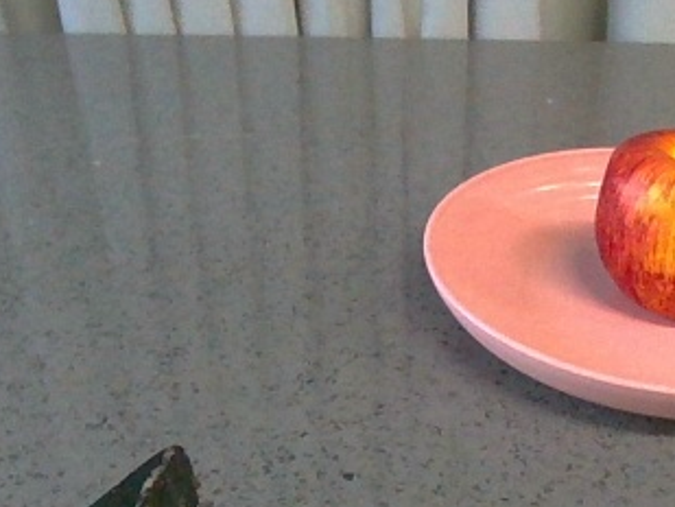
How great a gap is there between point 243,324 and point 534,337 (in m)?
0.11

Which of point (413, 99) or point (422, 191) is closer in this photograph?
point (422, 191)

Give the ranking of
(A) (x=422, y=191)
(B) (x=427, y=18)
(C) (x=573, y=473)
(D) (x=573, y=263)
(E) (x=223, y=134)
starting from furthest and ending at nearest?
(B) (x=427, y=18) > (E) (x=223, y=134) > (A) (x=422, y=191) > (D) (x=573, y=263) > (C) (x=573, y=473)

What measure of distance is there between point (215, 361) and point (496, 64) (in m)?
0.41

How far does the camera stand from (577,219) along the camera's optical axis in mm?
394

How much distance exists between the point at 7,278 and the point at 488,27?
460 millimetres

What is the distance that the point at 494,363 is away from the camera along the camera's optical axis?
1.026 feet

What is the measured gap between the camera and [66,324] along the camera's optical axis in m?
0.36

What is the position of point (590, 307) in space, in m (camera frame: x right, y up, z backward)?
(0.101, -0.021, -0.337)

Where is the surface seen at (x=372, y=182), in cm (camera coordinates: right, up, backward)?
(2.0, 3.7, -46.7)

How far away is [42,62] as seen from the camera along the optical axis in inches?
26.90

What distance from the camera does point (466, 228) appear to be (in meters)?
0.37

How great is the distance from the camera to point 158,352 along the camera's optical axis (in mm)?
337

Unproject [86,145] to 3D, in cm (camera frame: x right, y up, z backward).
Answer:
(-14.3, 6.2, -53.3)

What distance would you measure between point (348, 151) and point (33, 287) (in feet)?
0.64

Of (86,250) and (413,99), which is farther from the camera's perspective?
(413,99)

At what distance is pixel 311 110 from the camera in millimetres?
576

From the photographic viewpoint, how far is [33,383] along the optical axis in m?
0.32

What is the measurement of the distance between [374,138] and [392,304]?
192 millimetres

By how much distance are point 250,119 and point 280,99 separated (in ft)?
0.13

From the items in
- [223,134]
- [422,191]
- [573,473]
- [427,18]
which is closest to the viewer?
[573,473]

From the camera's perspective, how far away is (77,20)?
0.76 metres

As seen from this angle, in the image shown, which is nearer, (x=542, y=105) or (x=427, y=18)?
(x=542, y=105)
